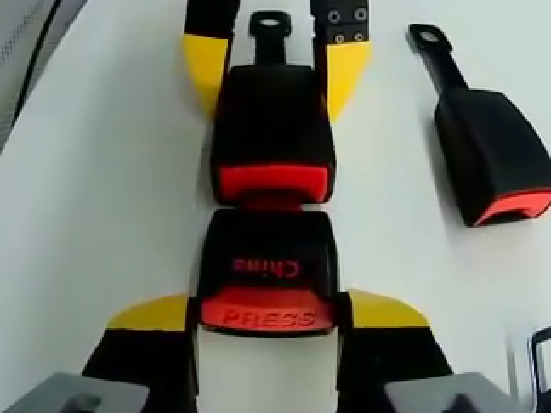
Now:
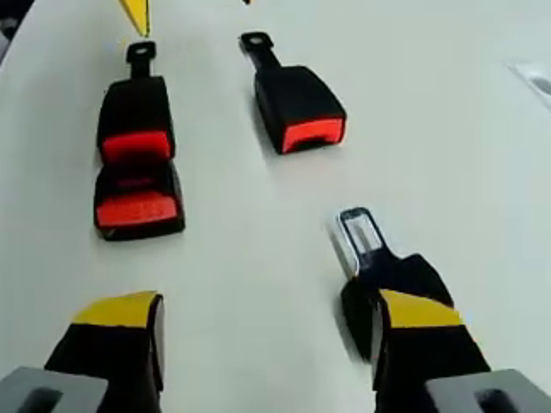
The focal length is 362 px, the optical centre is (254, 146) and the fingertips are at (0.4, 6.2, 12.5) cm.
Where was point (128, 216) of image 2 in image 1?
[259, 320]
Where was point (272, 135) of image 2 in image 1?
[462, 192]
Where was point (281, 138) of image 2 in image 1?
[480, 206]
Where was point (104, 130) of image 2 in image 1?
[224, 142]
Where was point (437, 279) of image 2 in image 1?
out of view
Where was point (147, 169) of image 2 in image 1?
[291, 239]
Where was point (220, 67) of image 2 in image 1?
[382, 67]
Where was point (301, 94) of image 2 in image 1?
[507, 141]
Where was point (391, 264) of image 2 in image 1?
out of view
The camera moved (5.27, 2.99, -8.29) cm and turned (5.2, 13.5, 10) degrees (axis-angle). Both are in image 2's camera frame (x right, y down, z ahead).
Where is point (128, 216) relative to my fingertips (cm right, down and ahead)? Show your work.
In image 1: (259, 320)
Lens distortion: noticeable, but triangulation still works here
Corrected for the turn = (259, 320) rotated by (-5.2, -13.5, -10) degrees = (206, 369)
Shift in y = 369 - 216 = 153 px
Pixels from centre = 369 - 146 = 223 px
Depth = (focal length * move down - pixels from centre * move ahead) / shift = (362 * 2.99 - 223 * (-8.29)) / 153 = (1082.38 - (-1848.67)) / 153 = 2931.05 / 153 = 19.2 cm
Right of the camera: about -7.1 cm
Down from the camera: about 4.0 cm
From the fingertips = (right, down, depth) - fingertips = (-7.1, 4.0, 19.2) - (0.4, 6.2, 12.5) = (-7.5, -2.2, 6.7) cm
Is that point where the fingertips would close? no
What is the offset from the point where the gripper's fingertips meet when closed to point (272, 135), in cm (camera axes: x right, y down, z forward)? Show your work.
In image 1: (462, 192)
Lens distortion: too large to triangulate
Depth by eye: about 24.4 cm
Right of the camera = (x - centre x) * depth / focal length = (272 - 254) * 24.4 / 362 = 1.2 cm
Down from the camera = (y - centre y) * depth / focal length = (135 - 146) * 24.4 / 362 = -0.7 cm
From the fingertips = (right, down, depth) - fingertips = (1.2, -0.7, 24.4) - (0.4, 6.2, 12.5) = (0.8, -6.9, 11.9) cm
Is that point where the fingertips would close? no
